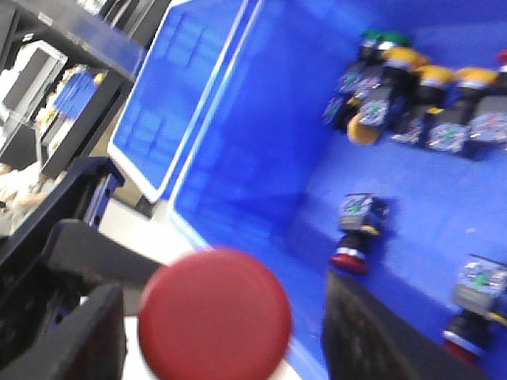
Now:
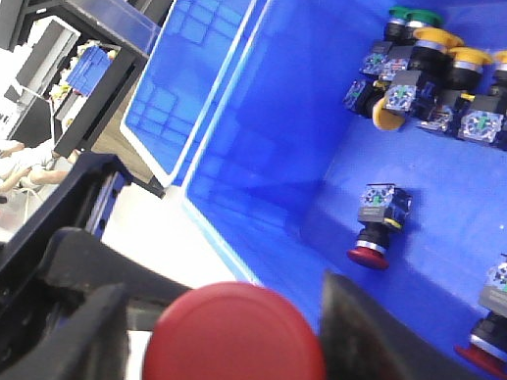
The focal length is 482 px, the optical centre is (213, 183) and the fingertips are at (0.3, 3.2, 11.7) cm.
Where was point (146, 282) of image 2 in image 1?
[140, 265]
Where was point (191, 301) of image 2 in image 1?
[181, 265]
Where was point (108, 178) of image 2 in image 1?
[102, 179]
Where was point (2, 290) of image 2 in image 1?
[7, 276]
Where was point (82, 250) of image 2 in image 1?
[81, 238]
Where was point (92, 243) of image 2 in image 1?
[90, 232]
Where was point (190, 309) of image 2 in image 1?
[181, 273]
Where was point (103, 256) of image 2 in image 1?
[100, 243]
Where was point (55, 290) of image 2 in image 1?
[56, 276]
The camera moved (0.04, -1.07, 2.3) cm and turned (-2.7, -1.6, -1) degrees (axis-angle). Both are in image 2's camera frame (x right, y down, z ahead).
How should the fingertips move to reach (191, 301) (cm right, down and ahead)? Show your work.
In image 1: (181, 265)
Lens distortion: small
Corrected for the turn = (181, 265) rotated by (2.7, 1.6, 1) degrees = (193, 241)
Parallax in y = 241 - 301 = -60 px
Pixels from centre = 241 - 183 = 58 px
Depth = (focal length · move down - pixels from centre · move ahead) / parallax = (482 · (-1.07) - 58 · 2.3) / (-60) = (-515.74 - 133.4) / (-60) = -649.14 / (-60) = 10.8 cm
Right of the camera = (x - centre x) · depth / focal length = (191 - 213) · 10.8 / 482 = -0.5 cm
Down from the camera = (y - centre y) · depth / focal length = (301 - 183) · 10.8 / 482 = 2.6 cm
From the fingertips = (right, down, depth) - fingertips = (-0.5, 2.6, 10.8) - (0.3, 3.2, 11.7) = (-0.8, -0.6, -0.9) cm
Between the fingers? yes
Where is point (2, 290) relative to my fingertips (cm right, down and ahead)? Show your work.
In image 1: (7, 276)
Lens distortion: small
Corrected for the turn = (7, 276) rotated by (2.7, 1.6, 1) degrees = (23, 248)
Parallax in y = 248 - 290 = -42 px
Pixels from centre = 248 - 183 = 65 px
Depth = (focal length · move down - pixels from centre · move ahead) / parallax = (482 · (-1.07) - 65 · 2.3) / (-42) = (-515.74 - 149.5) / (-42) = -665.24 / (-42) = 15.8 cm
Right of the camera = (x - centre x) · depth / focal length = (2 - 213) · 15.8 / 482 = -6.9 cm
Down from the camera = (y - centre y) · depth / focal length = (290 - 183) · 15.8 / 482 = 3.5 cm
From the fingertips = (right, down, depth) - fingertips = (-6.9, 3.5, 15.8) - (0.3, 3.2, 11.7) = (-7.2, 0.3, 4.1) cm
Between the fingers? no
